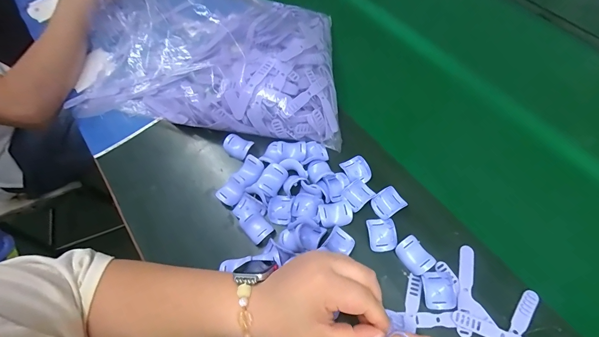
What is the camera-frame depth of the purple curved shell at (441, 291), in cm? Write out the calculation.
Edge pixels: (439, 272), (439, 310)
Real span parallel to the image plane ~ 4.1 cm
Span in the image = 310 - 272 = 38 px
Focal length ~ 310 px
Distance = focal length * real span / span in the image = 310 * 4.1 / 38 = 33.4 cm
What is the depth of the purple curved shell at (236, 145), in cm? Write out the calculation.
Edge pixels: (223, 141), (248, 152)
Real span parallel to the image plane ~ 3.7 cm
Span in the image = sqrt((248 - 223)**2 + (152 - 141)**2) = 27 px
Distance = focal length * real span / span in the image = 310 * 3.7 / 27 = 42.5 cm
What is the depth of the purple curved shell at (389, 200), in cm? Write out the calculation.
Edge pixels: (374, 212), (399, 194)
Real span parallel to the image plane ~ 3.8 cm
Span in the image = sqrt((399 - 374)**2 + (212 - 194)**2) = 31 px
Distance = focal length * real span / span in the image = 310 * 3.8 / 31 = 38.0 cm
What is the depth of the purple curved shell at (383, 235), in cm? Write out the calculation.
Edge pixels: (381, 219), (381, 252)
Real span parallel to the image plane ~ 3.9 cm
Span in the image = 252 - 219 = 33 px
Distance = focal length * real span / span in the image = 310 * 3.9 / 33 = 36.6 cm
